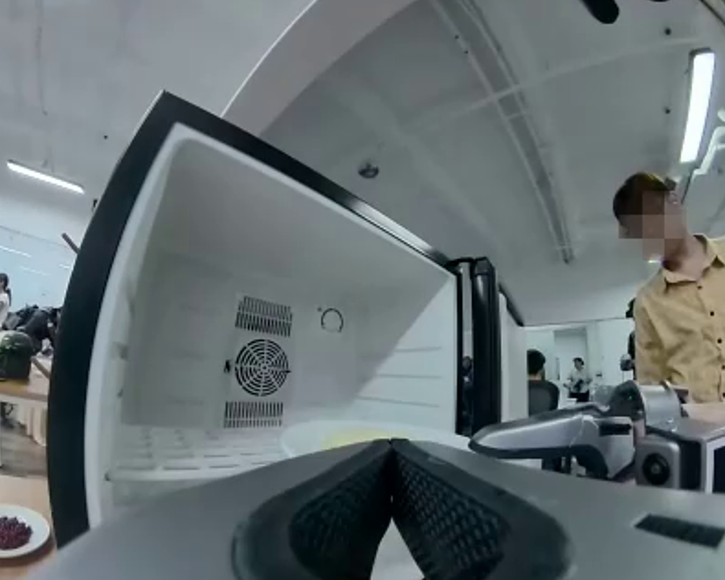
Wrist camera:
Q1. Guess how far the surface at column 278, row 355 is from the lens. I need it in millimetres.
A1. 397 mm

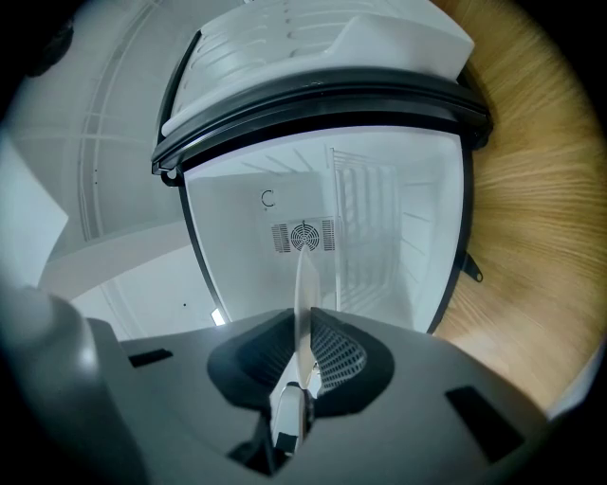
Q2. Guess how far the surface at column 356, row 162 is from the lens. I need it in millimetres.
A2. 254 mm

